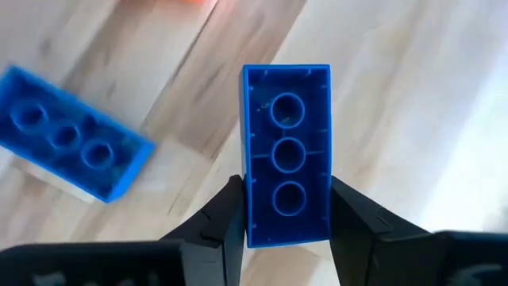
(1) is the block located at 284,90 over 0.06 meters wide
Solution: no
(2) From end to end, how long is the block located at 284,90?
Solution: 6.1 centimeters
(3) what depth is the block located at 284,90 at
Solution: 9.1 centimeters
